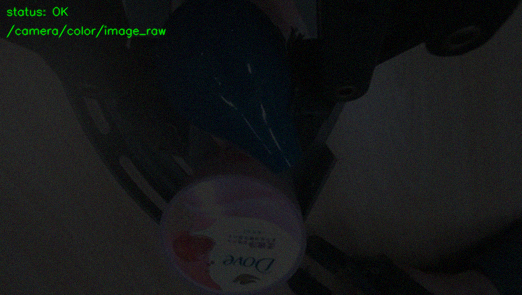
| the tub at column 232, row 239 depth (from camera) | 17 centimeters |
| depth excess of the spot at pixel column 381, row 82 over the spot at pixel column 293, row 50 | 13 centimeters |
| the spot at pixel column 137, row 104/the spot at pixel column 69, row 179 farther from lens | the spot at pixel column 69, row 179 |
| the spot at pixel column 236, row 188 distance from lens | 16 centimeters |
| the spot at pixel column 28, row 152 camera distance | 24 centimeters |
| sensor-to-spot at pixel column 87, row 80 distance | 7 centimeters |
